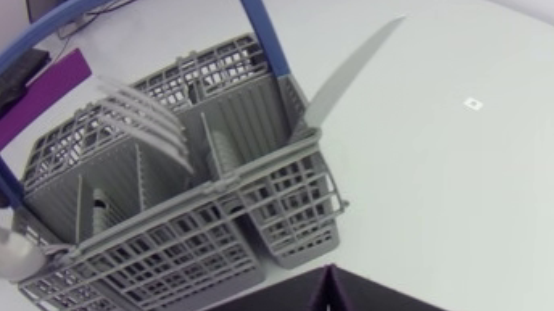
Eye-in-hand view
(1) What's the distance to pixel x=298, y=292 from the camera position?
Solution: Estimated at 7.5 centimeters.
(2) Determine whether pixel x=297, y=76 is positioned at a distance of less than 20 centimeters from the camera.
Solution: no
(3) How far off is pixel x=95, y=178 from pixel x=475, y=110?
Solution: Roughly 35.6 centimeters in a straight line.
